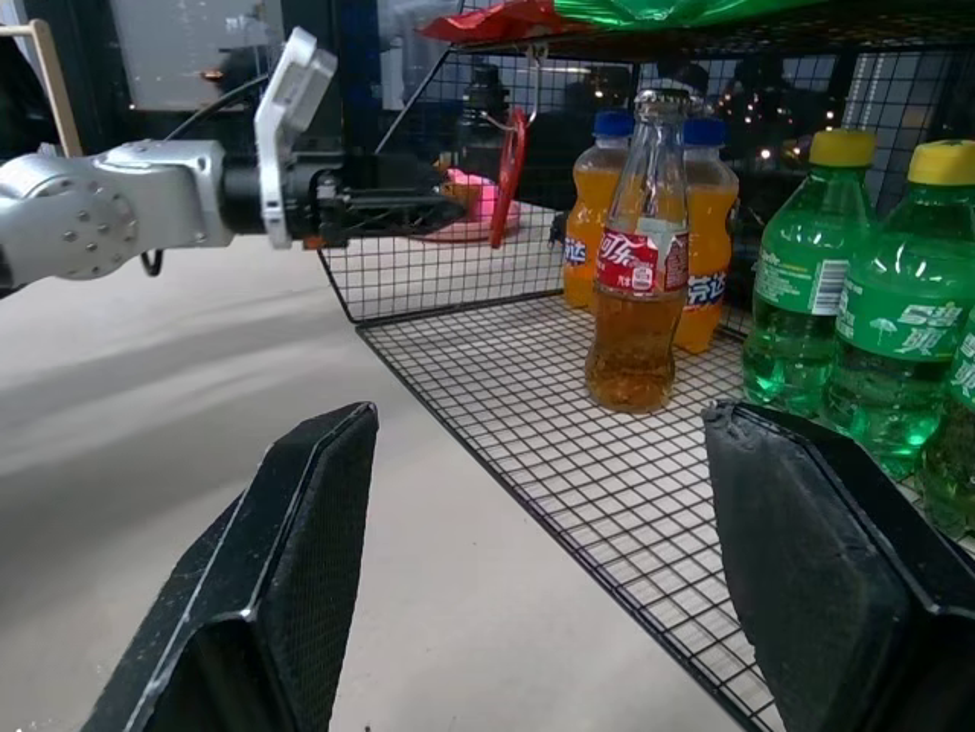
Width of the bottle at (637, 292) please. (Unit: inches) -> ~2.0 in.
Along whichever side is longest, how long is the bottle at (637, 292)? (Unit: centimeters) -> ~17.4 cm.
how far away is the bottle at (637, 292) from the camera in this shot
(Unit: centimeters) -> ~34.1 cm.
